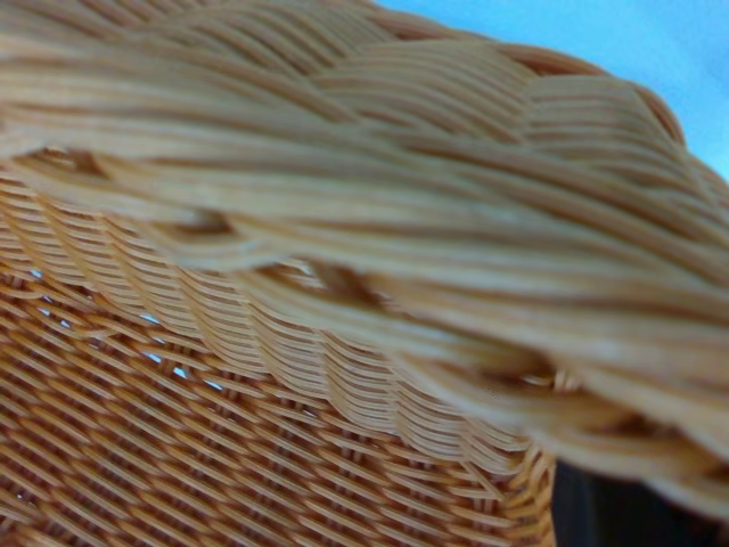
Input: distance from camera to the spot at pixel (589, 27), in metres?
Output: about 0.250 m
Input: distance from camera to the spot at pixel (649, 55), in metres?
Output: about 0.238 m
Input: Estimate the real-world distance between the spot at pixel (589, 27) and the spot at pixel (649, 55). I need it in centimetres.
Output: about 2.5 cm
